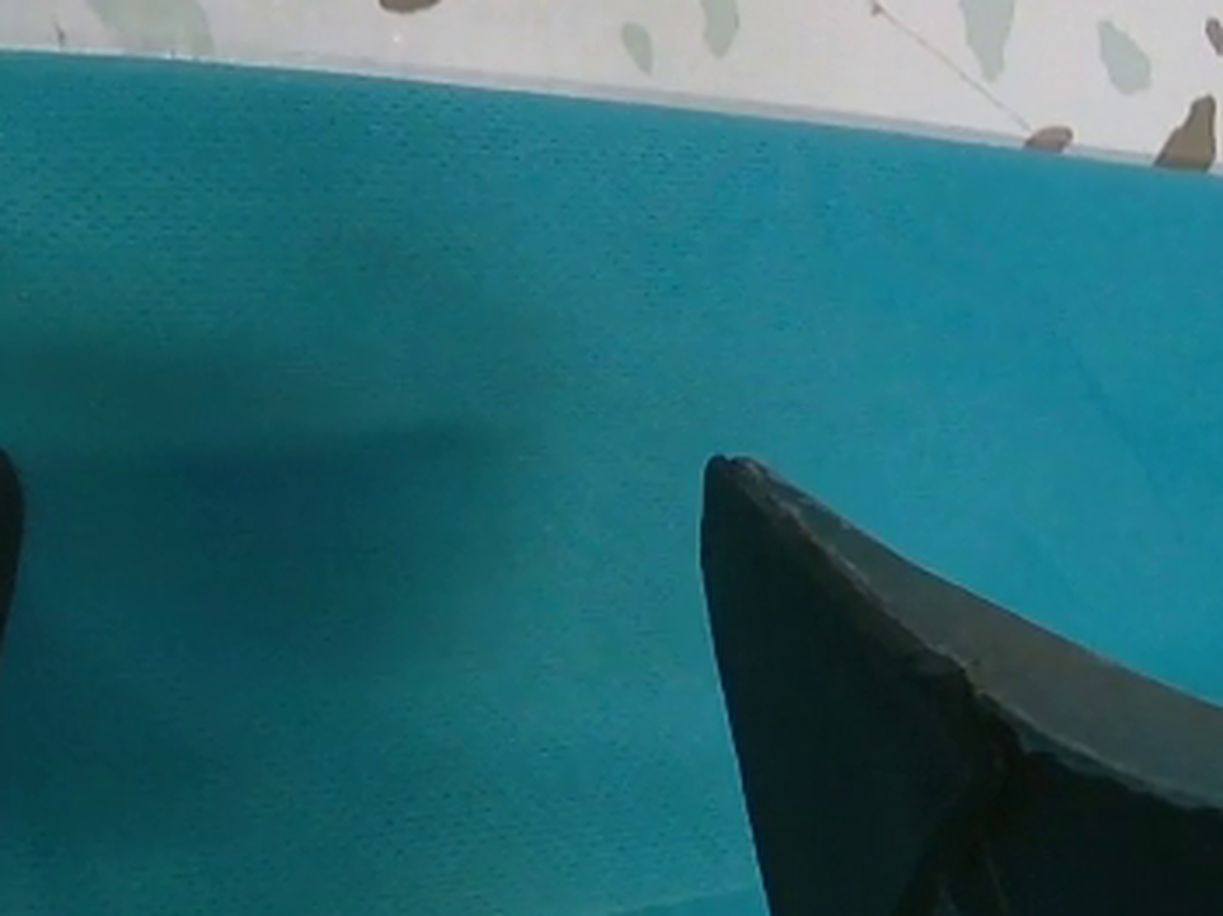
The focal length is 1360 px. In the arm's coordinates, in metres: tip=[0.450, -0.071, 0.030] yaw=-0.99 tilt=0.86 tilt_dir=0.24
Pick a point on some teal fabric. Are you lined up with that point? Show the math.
Teal fabric: pixel (364, 374)
Spot straight below the gripper: (313, 461)
Gap right in the picture ~ 0.006 m
Gap up in the picture ~ 0.011 m
Picture right, in the arm's axes = (cos(yaw), sin(yaw)) = (cos(-0.99), sin(-0.99)) = (0.549, -0.836)
Picture up, in the arm's axes = (-sin(yaw), cos(yaw)) = (0.836, 0.549)
Move = gap right * picture right + gap up * picture up = 0.006 * (0.549, -0.836) + 0.011 * (0.836, 0.549) = (0.012, 0.001) m
New position = tip + move = (0.450, -0.071) + (0.012, 0.001) = (0.462, -0.070) m
Length of the move = sqrt(0.012**2 + 0.001**2) = 0.012 m
Lined up (within 0.02 m)? 0.012 < 0.02, so yes
